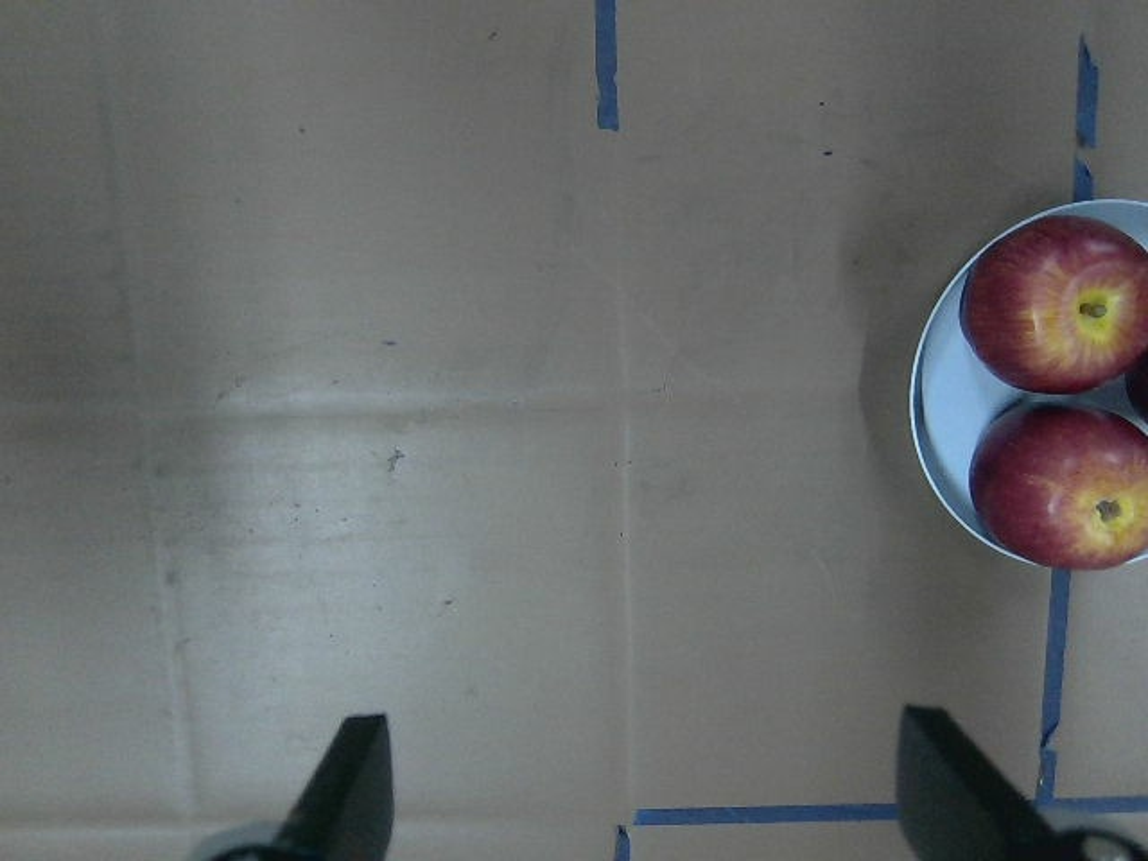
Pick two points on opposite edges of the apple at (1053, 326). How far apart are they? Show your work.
Physical size ≈ 7.6 cm
Endpoints: (1053, 216), (1053, 391)
Apparent size = 391 − 216 = 175 px
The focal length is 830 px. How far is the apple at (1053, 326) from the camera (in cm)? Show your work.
Depth = focal length × physical size ÷ apparent size = 830 × 7.6 ÷ 175 = 36.0 cm
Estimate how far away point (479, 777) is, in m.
0.458
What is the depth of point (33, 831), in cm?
46.7
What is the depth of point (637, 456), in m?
0.430
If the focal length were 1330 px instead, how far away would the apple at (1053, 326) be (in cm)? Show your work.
Depth = focal length × physical size ÷ apparent size = 1330 × 7.6 ÷ 175 = 57.8 cm
